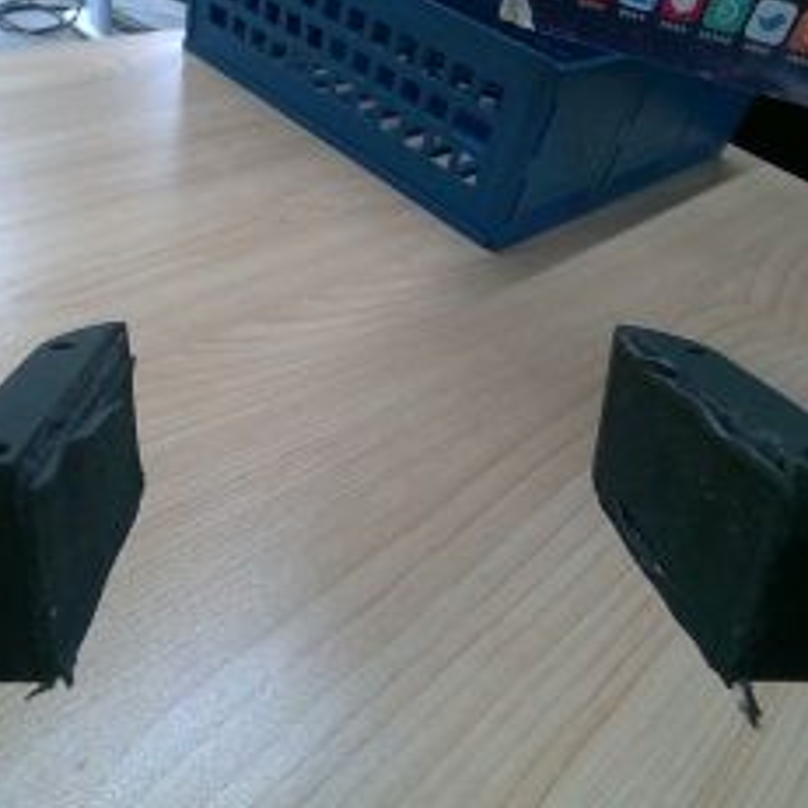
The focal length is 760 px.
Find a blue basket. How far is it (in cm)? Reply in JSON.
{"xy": [508, 127], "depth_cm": 33.1}
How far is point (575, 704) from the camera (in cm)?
20.3
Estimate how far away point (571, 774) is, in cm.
18.9
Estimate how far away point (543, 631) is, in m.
0.217
